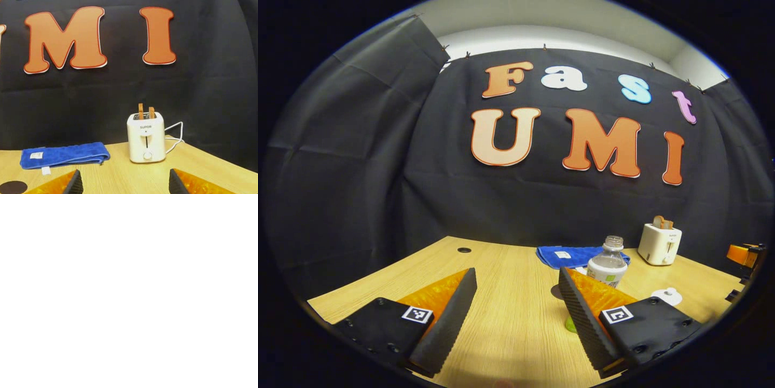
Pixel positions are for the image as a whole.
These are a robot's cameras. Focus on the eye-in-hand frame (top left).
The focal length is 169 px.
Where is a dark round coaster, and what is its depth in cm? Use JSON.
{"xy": [12, 187], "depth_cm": 34.6}
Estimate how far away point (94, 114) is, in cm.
77.6
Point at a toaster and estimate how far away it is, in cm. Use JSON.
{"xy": [145, 136], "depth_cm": 54.2}
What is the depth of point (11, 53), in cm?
65.7
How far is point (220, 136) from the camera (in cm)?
80.3
